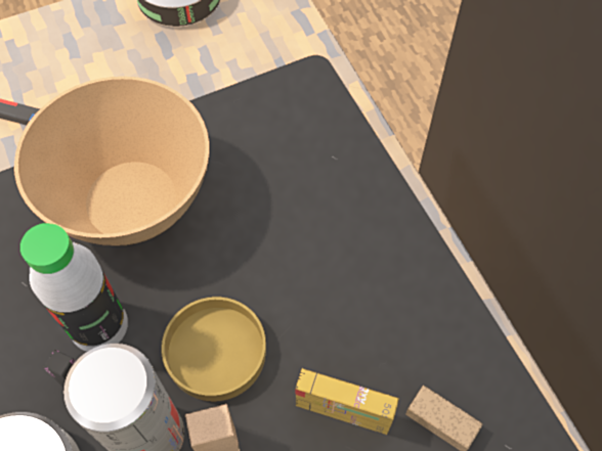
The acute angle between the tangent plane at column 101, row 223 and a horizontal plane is 1°.
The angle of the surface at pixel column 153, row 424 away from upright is 0°.
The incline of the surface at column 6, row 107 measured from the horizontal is 0°.
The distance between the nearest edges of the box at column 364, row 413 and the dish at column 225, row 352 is 3.4 cm.
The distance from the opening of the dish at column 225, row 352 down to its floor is 1.6 cm.
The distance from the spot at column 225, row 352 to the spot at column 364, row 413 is 12.4 cm.
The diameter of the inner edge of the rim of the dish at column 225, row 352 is 7.5 cm.
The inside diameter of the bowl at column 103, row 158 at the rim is 14.4 cm.
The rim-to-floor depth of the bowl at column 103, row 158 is 7.3 cm.
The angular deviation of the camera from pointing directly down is 28°.
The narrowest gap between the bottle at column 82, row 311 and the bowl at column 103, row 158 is 1.7 cm.
